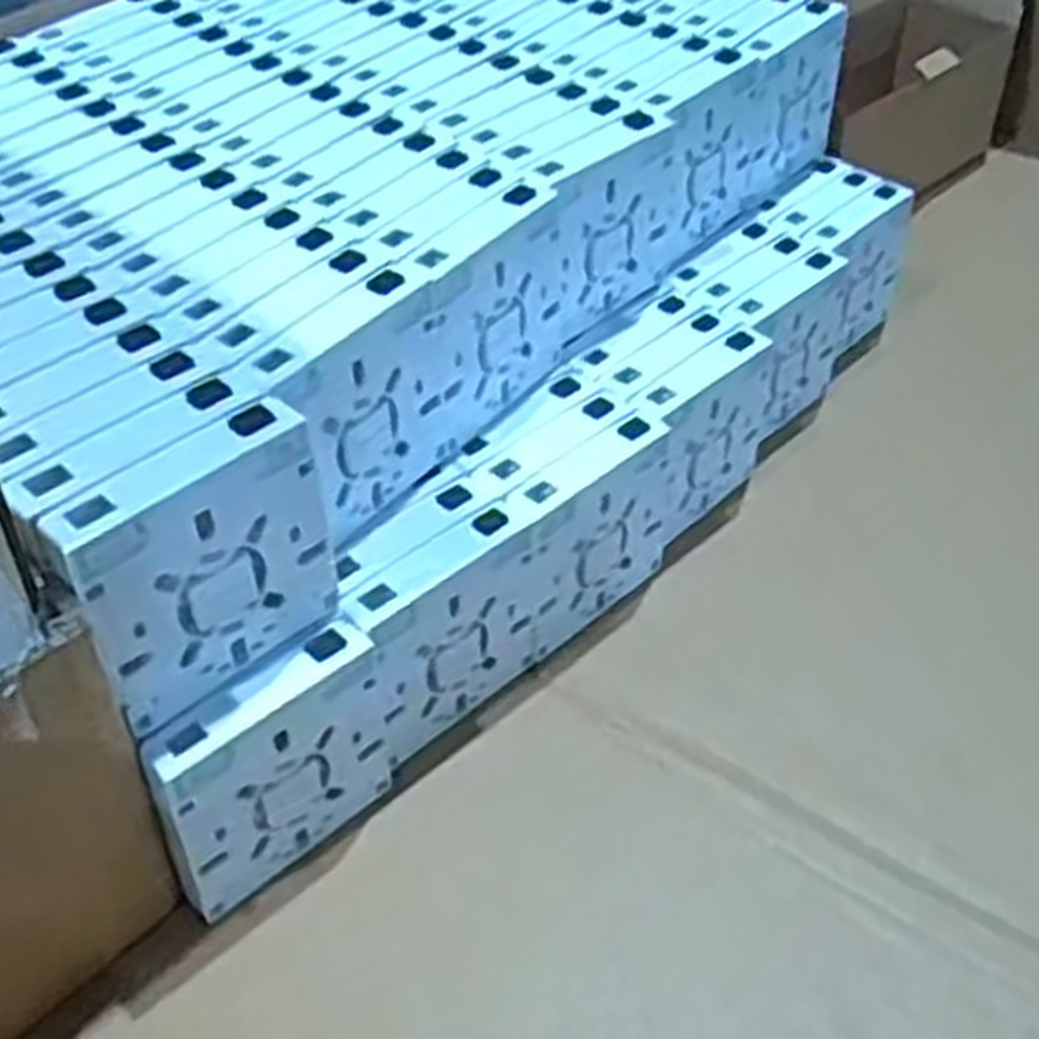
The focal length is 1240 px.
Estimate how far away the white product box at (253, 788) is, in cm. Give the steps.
Edges: (171, 840), (381, 689)
Actual size ≈ 9.4 cm
Size in pixels = √((381 − 171)² + (840 − 689)²) = 259 px
Distance from the camera = focal length × actual size ÷ size in pixels = 1240 × 9.4 ÷ 259 = 45.0 cm
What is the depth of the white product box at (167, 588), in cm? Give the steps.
Edges: (89, 631), (322, 491)
Actual size ≈ 8.9 cm
Size in pixels = √((322 − 89)² + (631 − 491)²) = 272 px
Distance from the camera = focal length × actual size ÷ size in pixels = 1240 × 8.9 ÷ 272 = 40.6 cm
